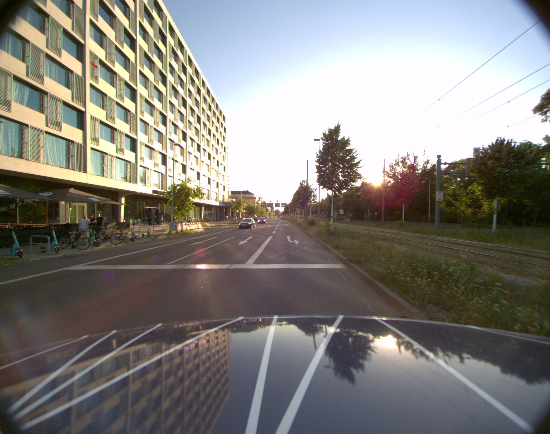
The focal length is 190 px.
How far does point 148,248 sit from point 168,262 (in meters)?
4.66

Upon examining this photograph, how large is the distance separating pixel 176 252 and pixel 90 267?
3.21 m

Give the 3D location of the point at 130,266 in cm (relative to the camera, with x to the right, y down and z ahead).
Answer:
(-531, 172, 703)

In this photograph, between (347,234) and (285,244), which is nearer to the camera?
(285,244)

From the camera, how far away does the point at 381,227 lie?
79.1ft

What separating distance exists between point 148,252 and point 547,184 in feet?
117

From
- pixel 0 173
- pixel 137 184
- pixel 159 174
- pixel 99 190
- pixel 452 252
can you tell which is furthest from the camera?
pixel 159 174

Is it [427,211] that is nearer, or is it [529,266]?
[529,266]

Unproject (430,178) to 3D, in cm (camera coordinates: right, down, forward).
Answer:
(2771, -730, 3465)

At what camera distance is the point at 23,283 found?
211 inches

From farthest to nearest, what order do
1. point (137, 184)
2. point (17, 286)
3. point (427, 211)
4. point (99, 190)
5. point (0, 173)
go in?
point (427, 211) → point (137, 184) → point (99, 190) → point (0, 173) → point (17, 286)

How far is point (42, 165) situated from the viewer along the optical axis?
45.4 feet

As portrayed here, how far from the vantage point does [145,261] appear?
309 inches

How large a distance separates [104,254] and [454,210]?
40.1 m

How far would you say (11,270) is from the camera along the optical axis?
271 inches

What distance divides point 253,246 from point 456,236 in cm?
1410

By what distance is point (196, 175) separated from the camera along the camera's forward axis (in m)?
37.7

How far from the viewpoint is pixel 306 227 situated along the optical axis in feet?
71.3

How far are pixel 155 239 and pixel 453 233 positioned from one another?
2238 cm

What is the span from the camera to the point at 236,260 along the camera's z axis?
24.8 feet

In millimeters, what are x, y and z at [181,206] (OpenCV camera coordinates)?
(-9368, -1236, 19215)

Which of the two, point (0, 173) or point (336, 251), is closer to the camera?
point (336, 251)

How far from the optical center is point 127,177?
70.3ft
